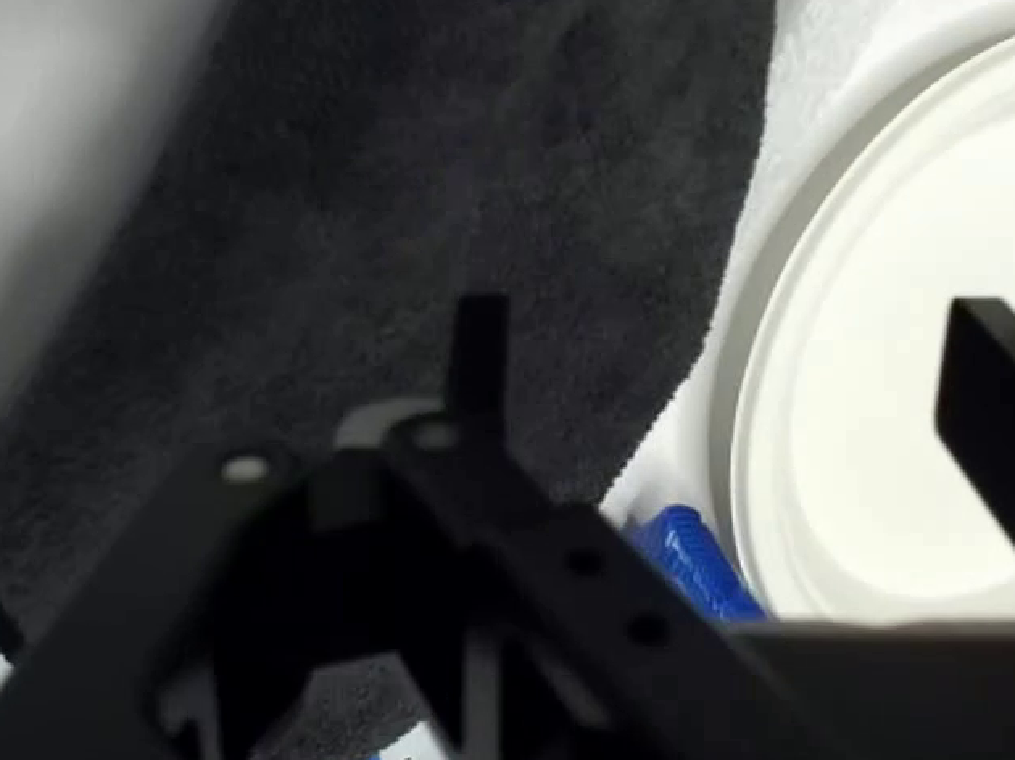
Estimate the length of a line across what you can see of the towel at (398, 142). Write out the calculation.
Physical size: about 13.7 cm
Edge pixels: (209, 46), (714, 304)
Size in pixels = sqrt((714 - 209)^2 + (304 - 46)^2) = 567 px
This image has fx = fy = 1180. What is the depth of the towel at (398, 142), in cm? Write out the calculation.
Distance from the camera = focal length * physical size / size in pixels = 1180 * 13.7 / 567 = 28.5 cm
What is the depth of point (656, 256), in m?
0.288
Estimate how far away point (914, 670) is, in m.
0.092
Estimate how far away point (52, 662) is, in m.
0.090
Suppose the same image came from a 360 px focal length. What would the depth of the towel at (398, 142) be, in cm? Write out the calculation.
Distance from the camera = focal length * physical size / size in pixels = 360 * 13.7 / 567 = 8.7 cm
